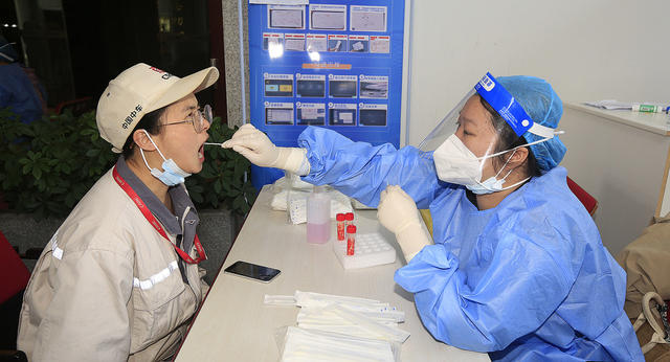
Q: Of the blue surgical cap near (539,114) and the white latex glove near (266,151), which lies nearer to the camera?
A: The closer one is the blue surgical cap.
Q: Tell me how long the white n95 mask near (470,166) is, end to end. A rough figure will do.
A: 195 mm or so.
